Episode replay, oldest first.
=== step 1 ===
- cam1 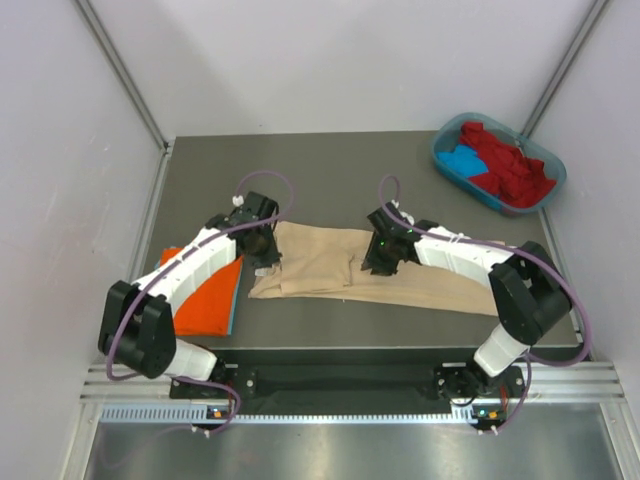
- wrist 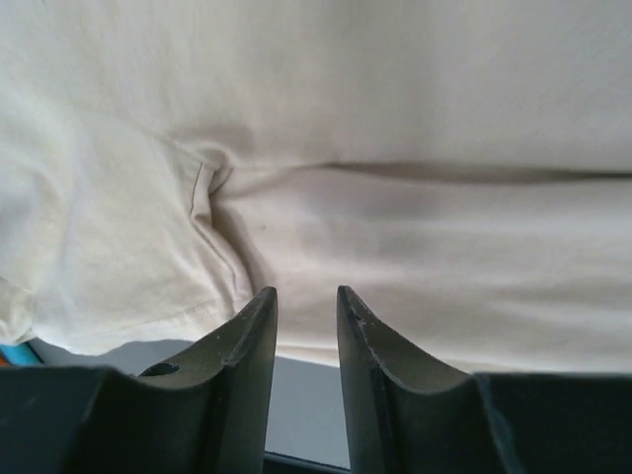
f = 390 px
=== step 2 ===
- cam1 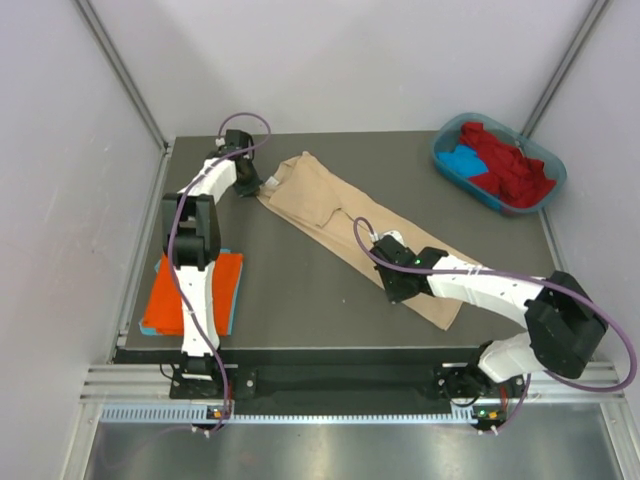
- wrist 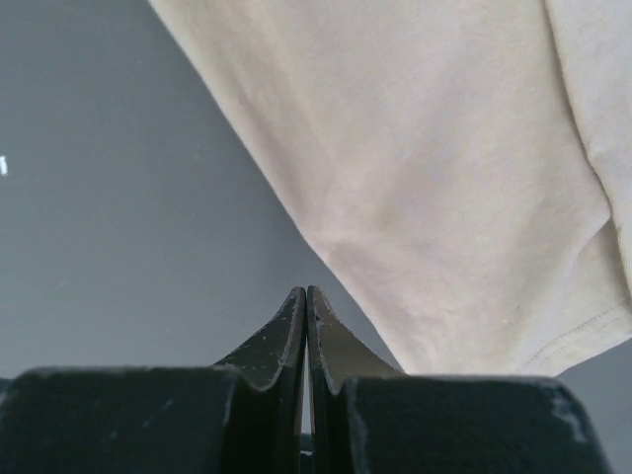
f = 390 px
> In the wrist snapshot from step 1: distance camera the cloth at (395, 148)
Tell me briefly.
Close to 139 millimeters.
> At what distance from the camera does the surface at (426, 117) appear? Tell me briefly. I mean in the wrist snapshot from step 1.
Maybe 129 millimeters.
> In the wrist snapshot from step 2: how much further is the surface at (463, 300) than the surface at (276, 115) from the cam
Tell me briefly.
Around 40 millimeters, I think.
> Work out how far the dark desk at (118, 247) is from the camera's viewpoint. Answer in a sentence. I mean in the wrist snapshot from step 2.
The depth is 170 millimeters.
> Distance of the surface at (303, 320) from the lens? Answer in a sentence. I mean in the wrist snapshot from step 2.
It's about 110 millimeters away.
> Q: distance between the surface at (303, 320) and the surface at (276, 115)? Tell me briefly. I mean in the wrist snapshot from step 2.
About 81 millimeters, straight-line.
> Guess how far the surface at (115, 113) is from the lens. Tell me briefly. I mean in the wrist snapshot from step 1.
176 millimeters, roughly.
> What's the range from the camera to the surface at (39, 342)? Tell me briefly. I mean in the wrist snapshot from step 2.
Somewhere near 190 millimeters.
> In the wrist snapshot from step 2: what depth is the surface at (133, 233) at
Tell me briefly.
Roughly 167 millimeters from the viewpoint.
